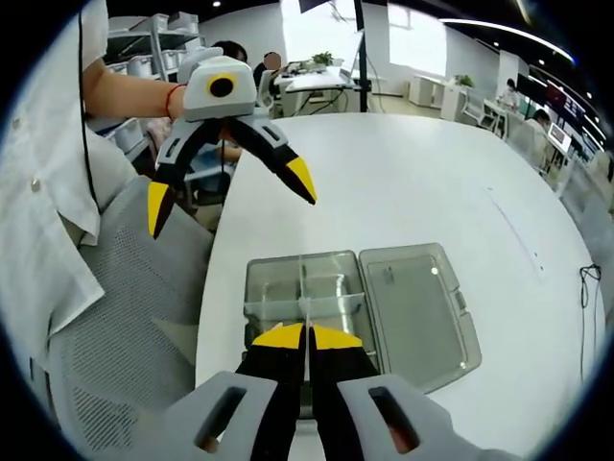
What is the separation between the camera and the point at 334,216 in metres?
0.310

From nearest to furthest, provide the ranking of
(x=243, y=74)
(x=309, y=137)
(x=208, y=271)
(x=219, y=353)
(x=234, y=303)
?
(x=243, y=74)
(x=219, y=353)
(x=234, y=303)
(x=208, y=271)
(x=309, y=137)

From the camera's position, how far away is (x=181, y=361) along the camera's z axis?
0.181 metres

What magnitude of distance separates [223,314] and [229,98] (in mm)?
242

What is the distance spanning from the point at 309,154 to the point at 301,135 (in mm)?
120

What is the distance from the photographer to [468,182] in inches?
13.75

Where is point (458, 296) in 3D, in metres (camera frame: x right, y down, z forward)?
(0.171, 0.070, 0.177)

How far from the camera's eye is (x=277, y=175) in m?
0.206

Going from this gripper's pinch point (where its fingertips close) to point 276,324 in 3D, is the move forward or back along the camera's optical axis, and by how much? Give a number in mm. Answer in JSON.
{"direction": "forward", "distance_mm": 82}

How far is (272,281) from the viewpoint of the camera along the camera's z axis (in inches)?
9.39

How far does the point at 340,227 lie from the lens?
0.970ft

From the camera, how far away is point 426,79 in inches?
107.16

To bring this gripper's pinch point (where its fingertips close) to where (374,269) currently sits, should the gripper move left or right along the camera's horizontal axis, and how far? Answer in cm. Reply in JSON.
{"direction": "right", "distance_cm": 7.0}

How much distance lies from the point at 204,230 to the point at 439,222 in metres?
0.383

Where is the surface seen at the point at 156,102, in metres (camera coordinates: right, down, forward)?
(-0.224, -0.197, 0.189)

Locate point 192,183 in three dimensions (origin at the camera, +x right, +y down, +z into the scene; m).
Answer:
(-0.601, -0.266, 0.914)

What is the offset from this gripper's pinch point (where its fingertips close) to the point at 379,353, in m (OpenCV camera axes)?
(0.058, 0.041, 0.021)

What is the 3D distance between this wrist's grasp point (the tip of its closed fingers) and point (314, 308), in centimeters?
6.8

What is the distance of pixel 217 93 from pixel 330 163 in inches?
11.78

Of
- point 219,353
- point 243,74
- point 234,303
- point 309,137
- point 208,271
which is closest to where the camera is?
point 243,74

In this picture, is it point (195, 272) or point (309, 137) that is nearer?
point (195, 272)

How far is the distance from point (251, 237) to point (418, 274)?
23.4 centimetres

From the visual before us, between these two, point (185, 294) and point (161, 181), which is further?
point (185, 294)

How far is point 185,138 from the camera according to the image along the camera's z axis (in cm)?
15.9

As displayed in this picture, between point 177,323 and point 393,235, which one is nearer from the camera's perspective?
point 177,323

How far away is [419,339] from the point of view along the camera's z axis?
0.162m

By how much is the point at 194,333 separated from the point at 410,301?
0.270 m
